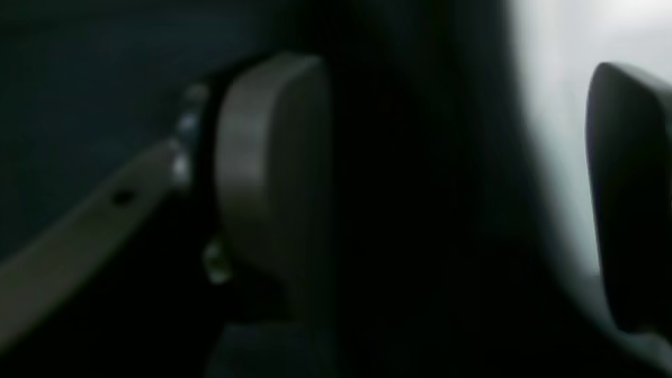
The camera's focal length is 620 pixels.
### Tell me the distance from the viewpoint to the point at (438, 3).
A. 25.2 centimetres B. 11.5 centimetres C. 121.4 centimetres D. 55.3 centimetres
B. 11.5 centimetres

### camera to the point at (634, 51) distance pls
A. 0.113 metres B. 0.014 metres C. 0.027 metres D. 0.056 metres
A. 0.113 metres

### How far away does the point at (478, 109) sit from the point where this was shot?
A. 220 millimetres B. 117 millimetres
B. 117 millimetres

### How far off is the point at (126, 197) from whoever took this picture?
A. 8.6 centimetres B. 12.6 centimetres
A. 8.6 centimetres

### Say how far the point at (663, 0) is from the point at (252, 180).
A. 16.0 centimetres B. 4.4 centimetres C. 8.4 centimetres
C. 8.4 centimetres

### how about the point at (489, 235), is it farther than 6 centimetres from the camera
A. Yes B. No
A. Yes

